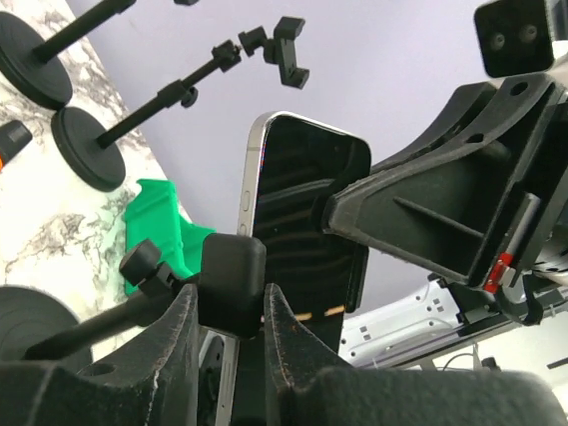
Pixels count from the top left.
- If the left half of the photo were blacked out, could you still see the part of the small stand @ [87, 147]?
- No.
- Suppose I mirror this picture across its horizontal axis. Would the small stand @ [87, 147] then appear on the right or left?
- Left.
